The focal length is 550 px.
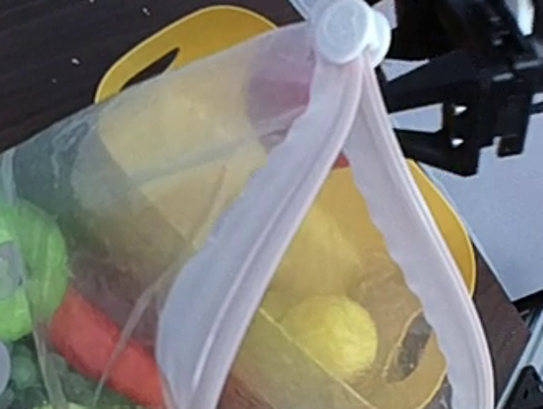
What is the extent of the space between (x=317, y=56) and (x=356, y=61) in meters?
0.010

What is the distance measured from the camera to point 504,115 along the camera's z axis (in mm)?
239

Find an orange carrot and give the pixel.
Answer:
(118,365)

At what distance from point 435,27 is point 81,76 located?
0.310m

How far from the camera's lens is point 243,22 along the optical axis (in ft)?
1.426

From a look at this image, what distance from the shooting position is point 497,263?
0.729 m

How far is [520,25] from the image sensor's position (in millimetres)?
227

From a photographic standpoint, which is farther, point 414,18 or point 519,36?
point 414,18

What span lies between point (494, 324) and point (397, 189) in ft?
1.878

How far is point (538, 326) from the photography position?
0.681m

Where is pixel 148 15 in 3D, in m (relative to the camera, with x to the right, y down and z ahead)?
(-0.123, -0.194, 0.533)

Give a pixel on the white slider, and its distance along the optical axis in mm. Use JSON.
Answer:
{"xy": [348, 32], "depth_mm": 120}

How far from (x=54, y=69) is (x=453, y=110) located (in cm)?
34.4

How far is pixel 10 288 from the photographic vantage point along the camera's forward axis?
0.232 meters

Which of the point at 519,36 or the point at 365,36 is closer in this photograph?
the point at 365,36

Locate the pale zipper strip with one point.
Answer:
(266, 217)

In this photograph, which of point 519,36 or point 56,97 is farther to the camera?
point 56,97

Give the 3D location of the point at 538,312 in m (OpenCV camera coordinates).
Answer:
(0.373, 0.149, 0.699)

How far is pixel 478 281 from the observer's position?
642 mm

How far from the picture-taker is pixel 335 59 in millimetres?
120
